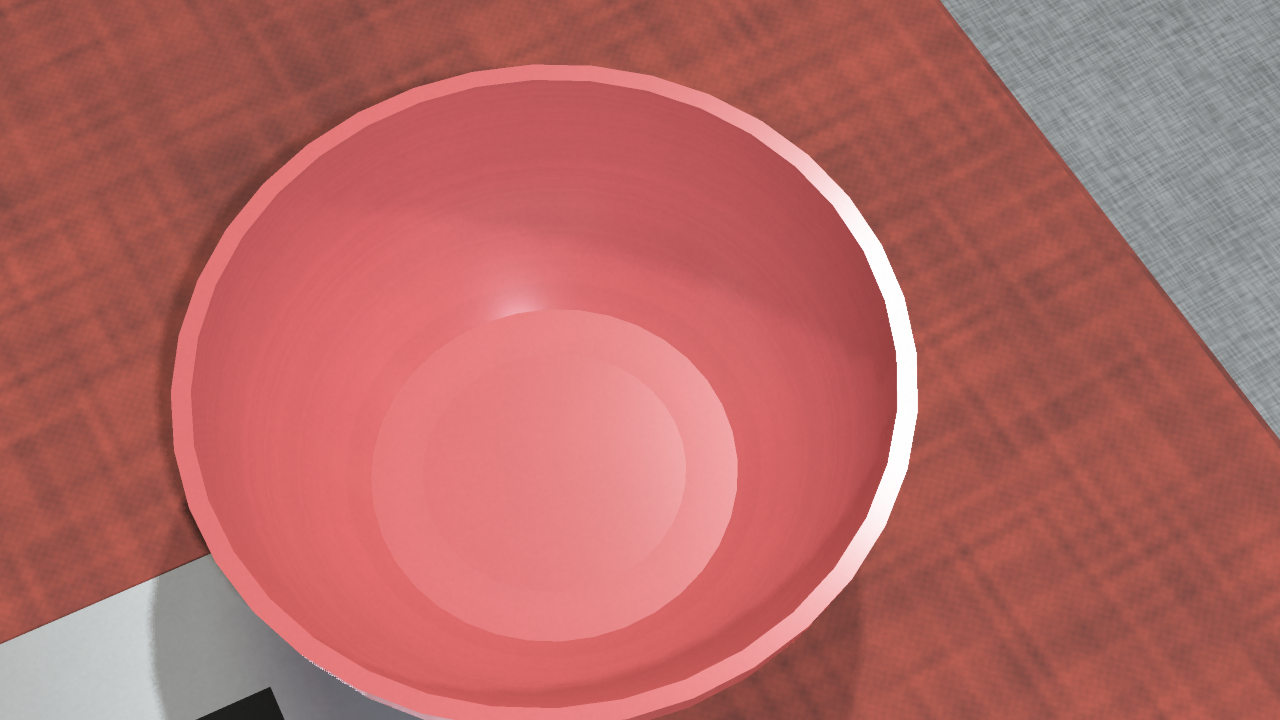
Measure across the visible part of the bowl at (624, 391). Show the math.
Physical span: about 11.2 cm
Edges: (171, 391), (916, 391)
Apparent span = 916 - 171 = 745 px
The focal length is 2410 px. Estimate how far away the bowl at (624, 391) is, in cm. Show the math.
Distance = focal length * physical span / apparent span = 2410 * 11.2 / 745 = 36.2 cm
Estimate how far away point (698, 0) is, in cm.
44.5
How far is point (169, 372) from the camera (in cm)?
41.0
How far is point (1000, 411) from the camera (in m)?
0.404
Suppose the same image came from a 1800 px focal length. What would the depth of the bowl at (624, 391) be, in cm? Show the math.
Distance = focal length * physical span / apparent span = 1800 * 11.2 / 745 = 27.1 cm
